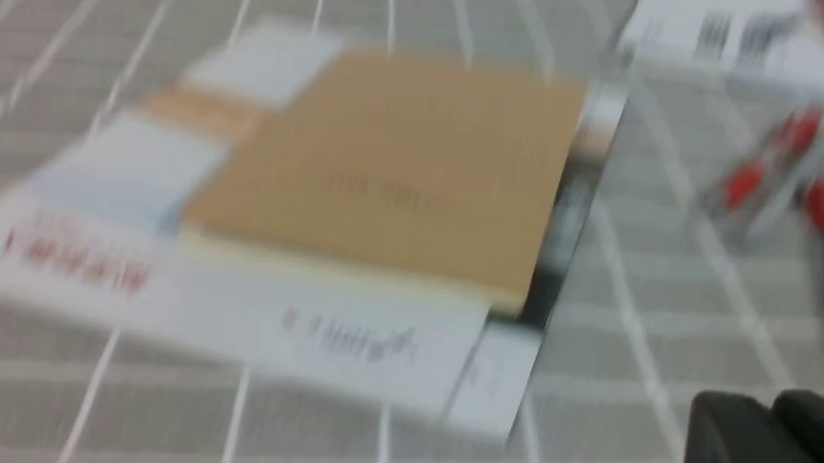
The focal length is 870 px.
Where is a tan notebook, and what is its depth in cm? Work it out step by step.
Position in the image: (391, 174)
Endpoints: (266, 124), (552, 198)
Span in pixels = √((552 - 266)² + (198 - 124)²) = 295 px
Real span ≈ 14.0 cm
Depth = focal length · real span / span in pixels = 870 · 14.0 / 295 = 41.3 cm
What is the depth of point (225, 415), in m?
0.289
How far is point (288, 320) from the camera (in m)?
0.322
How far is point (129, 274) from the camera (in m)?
0.338
